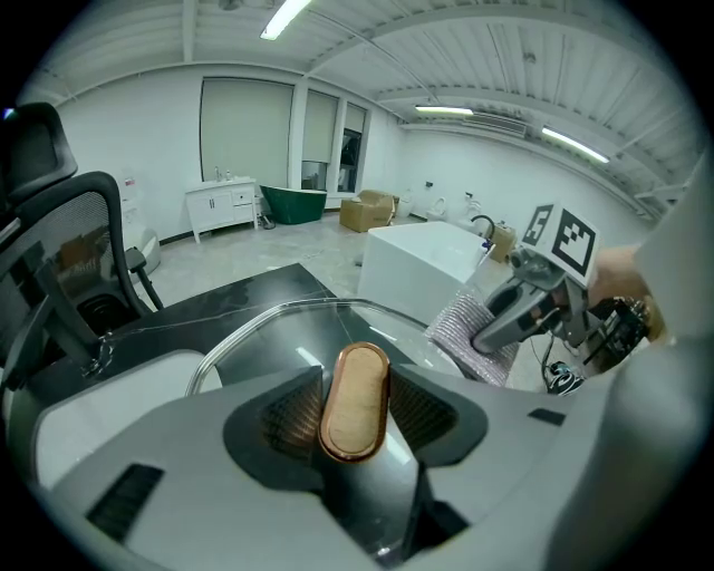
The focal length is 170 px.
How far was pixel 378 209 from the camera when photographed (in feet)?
9.172

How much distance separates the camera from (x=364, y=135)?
3.215 m

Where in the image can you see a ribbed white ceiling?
(468, 68)

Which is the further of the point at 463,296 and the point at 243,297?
the point at 243,297

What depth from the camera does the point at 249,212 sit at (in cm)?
222.1

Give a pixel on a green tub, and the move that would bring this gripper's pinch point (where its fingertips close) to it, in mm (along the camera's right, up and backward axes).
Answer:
(292, 205), offset (-1035, 1343, -2395)

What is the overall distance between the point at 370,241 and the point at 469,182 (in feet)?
13.077

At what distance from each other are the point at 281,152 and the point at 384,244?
3026 millimetres

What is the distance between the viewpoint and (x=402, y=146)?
3953 millimetres

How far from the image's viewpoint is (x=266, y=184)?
8.634 ft

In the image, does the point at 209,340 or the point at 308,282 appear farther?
the point at 308,282

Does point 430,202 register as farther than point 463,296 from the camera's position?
Yes

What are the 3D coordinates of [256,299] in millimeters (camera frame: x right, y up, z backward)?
(-151, -22, -233)

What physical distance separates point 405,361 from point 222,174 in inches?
135.59

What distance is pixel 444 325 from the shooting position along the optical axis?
18.6 cm

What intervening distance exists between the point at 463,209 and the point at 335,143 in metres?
3.380

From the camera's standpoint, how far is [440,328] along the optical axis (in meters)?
0.185

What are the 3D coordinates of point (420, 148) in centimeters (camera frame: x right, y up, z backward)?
(174.7, 371.1, -368.9)

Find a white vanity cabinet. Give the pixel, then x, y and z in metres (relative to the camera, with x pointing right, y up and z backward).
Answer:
(225, 205), at (-1.855, 1.130, -1.923)

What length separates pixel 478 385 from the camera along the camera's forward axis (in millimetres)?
66
